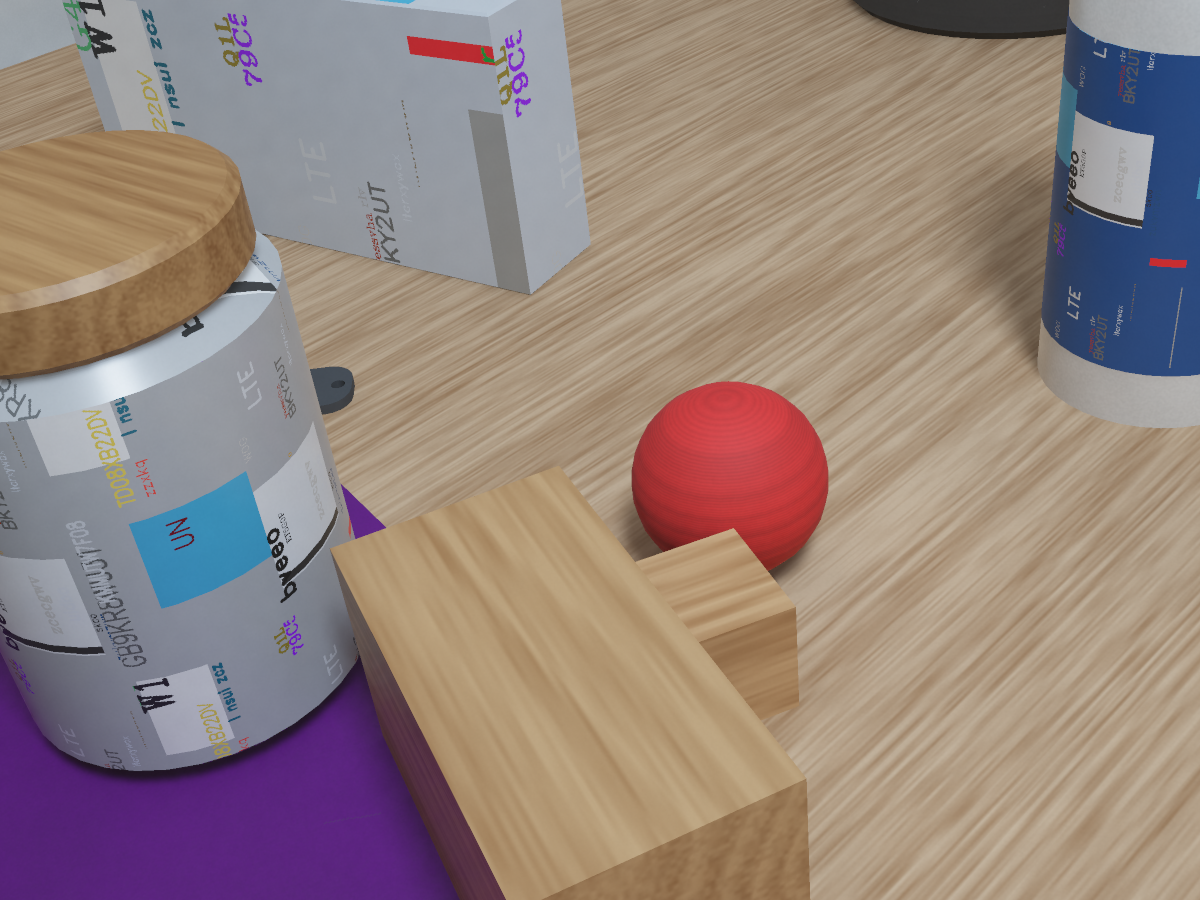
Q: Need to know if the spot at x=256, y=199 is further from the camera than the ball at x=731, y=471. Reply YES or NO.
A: YES.
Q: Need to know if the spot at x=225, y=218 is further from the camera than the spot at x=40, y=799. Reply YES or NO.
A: NO.
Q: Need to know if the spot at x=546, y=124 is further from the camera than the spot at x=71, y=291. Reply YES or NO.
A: YES.
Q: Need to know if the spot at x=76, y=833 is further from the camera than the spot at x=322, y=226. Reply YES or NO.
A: NO.
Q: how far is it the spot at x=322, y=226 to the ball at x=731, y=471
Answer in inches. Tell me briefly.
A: That's roughly 8.8 inches.
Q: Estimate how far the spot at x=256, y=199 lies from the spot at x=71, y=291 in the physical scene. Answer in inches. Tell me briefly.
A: approx 10.2 inches
